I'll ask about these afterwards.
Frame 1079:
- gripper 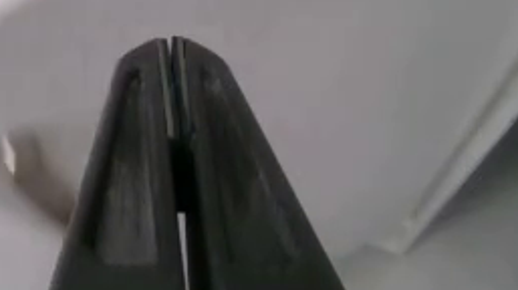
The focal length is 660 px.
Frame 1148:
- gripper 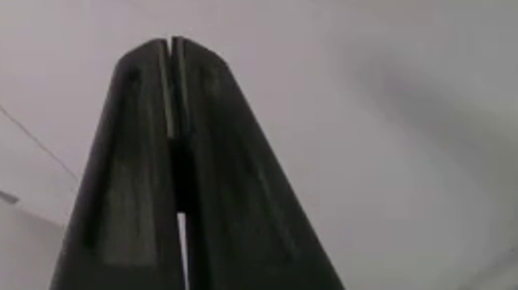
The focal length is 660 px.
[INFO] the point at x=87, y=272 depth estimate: 8 cm.
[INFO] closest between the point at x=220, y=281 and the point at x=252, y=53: The point at x=220, y=281.
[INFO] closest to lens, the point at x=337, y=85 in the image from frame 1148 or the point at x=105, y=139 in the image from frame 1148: The point at x=105, y=139 in the image from frame 1148.
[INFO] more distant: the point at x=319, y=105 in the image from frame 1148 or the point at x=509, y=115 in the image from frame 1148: The point at x=319, y=105 in the image from frame 1148.
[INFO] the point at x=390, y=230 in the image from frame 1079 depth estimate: 87 cm.
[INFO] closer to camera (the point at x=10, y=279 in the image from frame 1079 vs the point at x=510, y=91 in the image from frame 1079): The point at x=510, y=91 in the image from frame 1079.
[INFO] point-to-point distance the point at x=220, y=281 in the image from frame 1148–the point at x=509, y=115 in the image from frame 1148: 14 cm.
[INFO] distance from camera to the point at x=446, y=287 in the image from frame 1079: 99 cm.
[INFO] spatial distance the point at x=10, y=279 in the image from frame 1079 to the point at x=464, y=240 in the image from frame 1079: 67 cm.
